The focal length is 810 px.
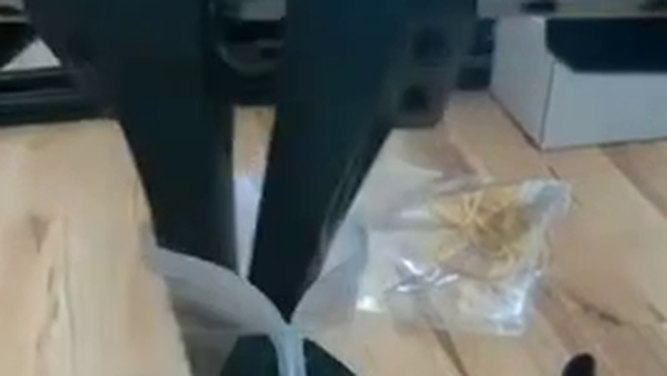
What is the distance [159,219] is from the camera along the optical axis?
0.140 m

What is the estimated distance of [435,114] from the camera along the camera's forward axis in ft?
0.539

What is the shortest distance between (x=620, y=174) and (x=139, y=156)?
458 mm

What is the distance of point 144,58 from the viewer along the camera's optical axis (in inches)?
5.43

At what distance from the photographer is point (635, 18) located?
0.179 m

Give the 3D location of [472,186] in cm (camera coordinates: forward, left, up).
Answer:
(52.6, -8.4, 0.0)

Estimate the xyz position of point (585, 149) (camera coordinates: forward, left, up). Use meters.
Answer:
(0.575, -0.164, 0.025)

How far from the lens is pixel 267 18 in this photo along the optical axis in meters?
0.158

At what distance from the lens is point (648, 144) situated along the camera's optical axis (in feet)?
1.908

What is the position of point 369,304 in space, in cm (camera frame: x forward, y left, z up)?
(42.2, -1.7, -6.0)

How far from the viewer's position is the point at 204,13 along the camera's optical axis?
0.139 meters

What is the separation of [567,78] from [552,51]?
376 millimetres

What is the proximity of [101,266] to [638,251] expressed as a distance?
11.69 inches

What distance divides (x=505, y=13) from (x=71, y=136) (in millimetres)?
489

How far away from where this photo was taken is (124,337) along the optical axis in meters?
0.397

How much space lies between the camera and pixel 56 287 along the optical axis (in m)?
0.432
